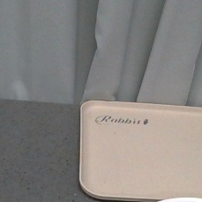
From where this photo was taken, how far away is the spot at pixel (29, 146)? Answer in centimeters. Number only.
57.0

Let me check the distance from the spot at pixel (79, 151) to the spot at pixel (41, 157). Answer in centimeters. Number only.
6.5

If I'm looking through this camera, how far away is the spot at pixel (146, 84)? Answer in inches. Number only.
26.9

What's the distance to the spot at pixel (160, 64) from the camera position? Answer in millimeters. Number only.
662

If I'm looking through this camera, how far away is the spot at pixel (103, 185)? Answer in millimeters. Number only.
502

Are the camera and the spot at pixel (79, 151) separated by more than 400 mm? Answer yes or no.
Yes

